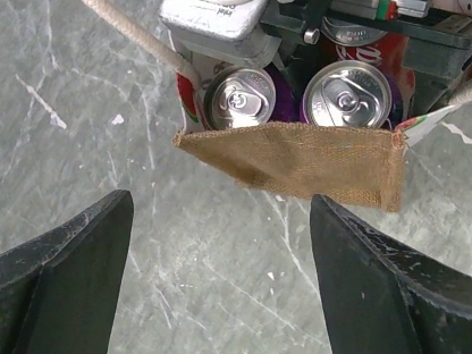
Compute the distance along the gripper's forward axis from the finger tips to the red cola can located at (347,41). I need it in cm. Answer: ~15 cm
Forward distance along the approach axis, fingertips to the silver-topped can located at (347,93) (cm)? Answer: ~12 cm
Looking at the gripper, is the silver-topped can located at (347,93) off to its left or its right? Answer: right
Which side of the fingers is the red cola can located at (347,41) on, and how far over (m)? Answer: 0.08 m to the right
